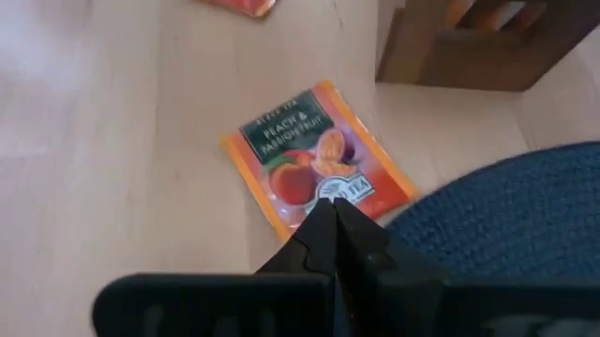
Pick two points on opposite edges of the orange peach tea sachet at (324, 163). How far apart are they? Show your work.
Real span ≈ 6.5 cm
Endpoints: (259, 203), (371, 136)
Span in pixels = sqrt((371 - 259)^2 + (203 - 136)^2) = 131 px
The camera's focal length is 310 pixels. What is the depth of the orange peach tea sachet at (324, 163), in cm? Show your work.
Distance = focal length * real span / span in pixels = 310 * 6.5 / 131 = 15.4 cm
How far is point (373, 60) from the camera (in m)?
0.17
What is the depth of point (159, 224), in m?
0.15
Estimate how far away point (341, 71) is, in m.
0.17
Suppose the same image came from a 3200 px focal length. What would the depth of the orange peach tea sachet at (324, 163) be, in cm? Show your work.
Distance = focal length * real span / span in pixels = 3200 * 6.5 / 131 = 158.8 cm
